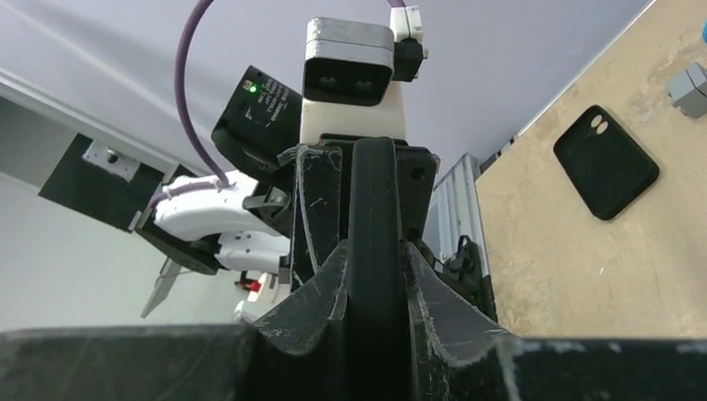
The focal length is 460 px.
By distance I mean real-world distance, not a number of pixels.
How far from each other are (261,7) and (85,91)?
0.464 m

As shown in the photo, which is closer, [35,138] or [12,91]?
[12,91]

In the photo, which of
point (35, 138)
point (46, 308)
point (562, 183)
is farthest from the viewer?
point (35, 138)

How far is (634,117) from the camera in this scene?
467 millimetres

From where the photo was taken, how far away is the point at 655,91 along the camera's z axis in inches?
17.96

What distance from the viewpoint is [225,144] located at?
0.318 m

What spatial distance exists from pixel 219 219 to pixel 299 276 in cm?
23.7

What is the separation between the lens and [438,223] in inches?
29.93

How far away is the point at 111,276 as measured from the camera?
2.679 meters

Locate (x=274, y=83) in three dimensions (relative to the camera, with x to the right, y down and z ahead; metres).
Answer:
(-0.053, -0.079, 0.308)

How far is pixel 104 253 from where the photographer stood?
9.002 feet

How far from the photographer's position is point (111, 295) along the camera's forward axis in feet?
8.591

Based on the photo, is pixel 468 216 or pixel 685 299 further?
pixel 468 216

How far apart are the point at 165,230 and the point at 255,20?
1.218 ft

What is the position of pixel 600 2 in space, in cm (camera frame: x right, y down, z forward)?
(32.7, -26.1, 57.3)

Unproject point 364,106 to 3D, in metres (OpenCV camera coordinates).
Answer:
(0.006, -0.051, 0.248)

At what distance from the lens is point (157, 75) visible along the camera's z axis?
0.851m

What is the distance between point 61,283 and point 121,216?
170.0 cm

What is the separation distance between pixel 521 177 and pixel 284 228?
1.189 ft

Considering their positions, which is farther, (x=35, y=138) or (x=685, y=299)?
(x=35, y=138)

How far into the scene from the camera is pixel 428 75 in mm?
700

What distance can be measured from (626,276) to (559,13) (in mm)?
381

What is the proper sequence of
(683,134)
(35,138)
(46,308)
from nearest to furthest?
(683,134), (46,308), (35,138)
